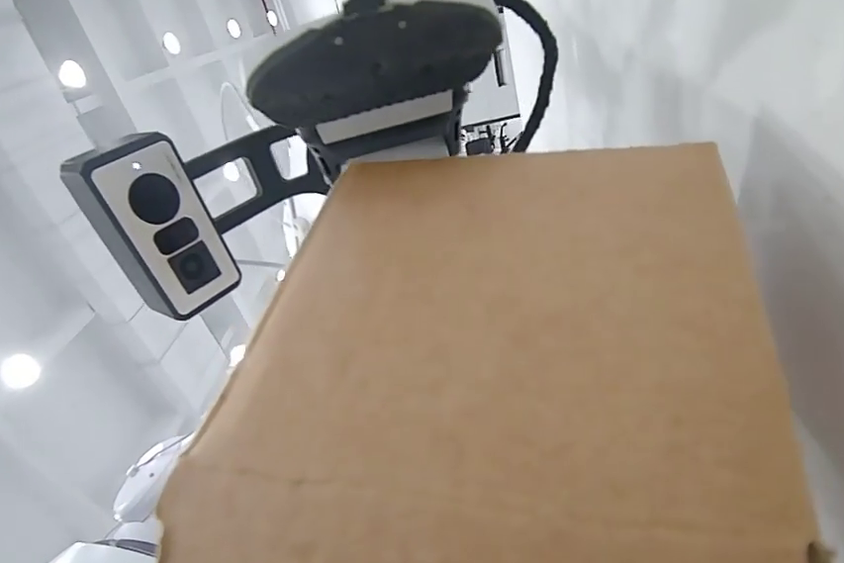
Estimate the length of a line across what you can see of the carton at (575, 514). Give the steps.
Actual size ≈ 7.9 cm
Opposite edges: (157, 514), (812, 514)
Size in pixels = 812 − 157 = 655 px
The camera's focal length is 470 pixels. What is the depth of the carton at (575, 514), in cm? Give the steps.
Distance from the camera = focal length × actual size ÷ size in pixels = 470 × 7.9 ÷ 655 = 5.7 cm
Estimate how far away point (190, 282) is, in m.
0.185
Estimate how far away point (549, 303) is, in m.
0.072
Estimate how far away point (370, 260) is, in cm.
8.3
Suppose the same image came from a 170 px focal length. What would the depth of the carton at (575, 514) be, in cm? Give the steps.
Distance from the camera = focal length × actual size ÷ size in pixels = 170 × 7.9 ÷ 655 = 2.1 cm
